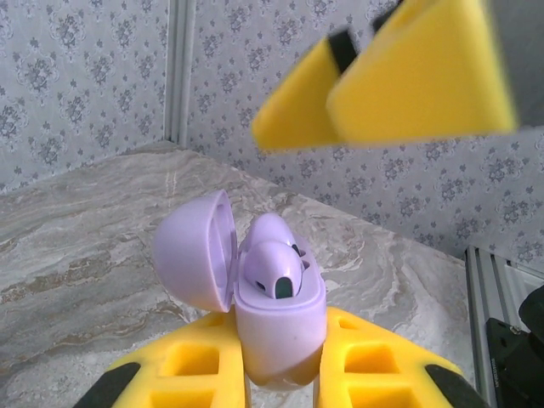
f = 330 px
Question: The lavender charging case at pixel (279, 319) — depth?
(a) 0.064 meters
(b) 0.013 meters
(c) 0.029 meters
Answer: a

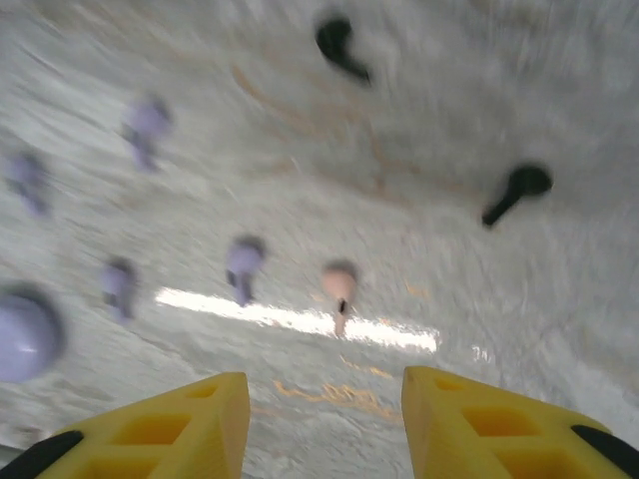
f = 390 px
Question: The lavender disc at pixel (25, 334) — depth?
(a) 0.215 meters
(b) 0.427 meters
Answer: a

